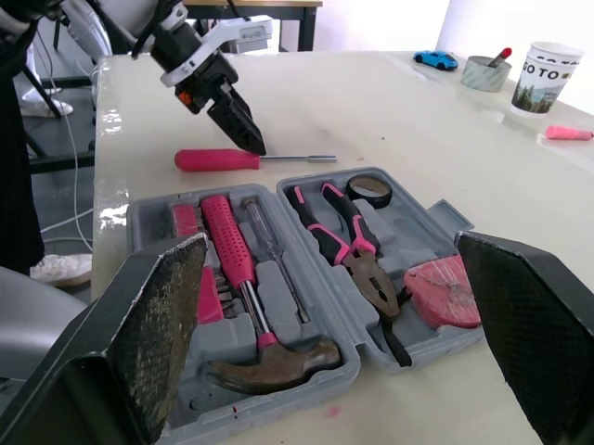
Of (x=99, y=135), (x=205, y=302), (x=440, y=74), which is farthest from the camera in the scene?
(x=440, y=74)

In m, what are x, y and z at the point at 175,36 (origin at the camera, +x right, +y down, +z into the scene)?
(-0.110, -0.165, 0.323)

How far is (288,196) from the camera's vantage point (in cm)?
33.9

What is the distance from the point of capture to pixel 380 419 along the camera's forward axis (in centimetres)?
20.3

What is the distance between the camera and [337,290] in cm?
25.0

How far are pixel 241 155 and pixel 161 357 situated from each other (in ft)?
1.104

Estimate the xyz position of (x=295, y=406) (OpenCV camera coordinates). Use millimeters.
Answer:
(-1, 102, 197)

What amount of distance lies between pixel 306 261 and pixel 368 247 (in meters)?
0.052

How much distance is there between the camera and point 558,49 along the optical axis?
0.525 meters

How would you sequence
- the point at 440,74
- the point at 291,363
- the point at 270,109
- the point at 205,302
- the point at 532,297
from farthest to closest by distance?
the point at 440,74 → the point at 270,109 → the point at 205,302 → the point at 291,363 → the point at 532,297

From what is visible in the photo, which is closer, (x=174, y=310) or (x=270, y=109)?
(x=174, y=310)

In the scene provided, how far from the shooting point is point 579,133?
51.3cm

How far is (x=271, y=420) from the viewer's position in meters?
0.195

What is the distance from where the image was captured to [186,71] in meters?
0.333

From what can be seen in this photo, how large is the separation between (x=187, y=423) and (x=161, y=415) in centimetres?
13.8

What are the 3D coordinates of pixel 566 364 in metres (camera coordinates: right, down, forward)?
(0.046, 0.025, 0.061)

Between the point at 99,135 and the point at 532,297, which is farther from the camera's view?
the point at 99,135

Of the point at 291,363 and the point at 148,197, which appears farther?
the point at 148,197

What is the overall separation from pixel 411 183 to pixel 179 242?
0.349 m

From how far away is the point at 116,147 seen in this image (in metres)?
0.410

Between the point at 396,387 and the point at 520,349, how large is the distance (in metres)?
0.163

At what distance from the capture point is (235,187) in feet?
1.083

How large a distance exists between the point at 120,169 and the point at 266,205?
0.569 ft
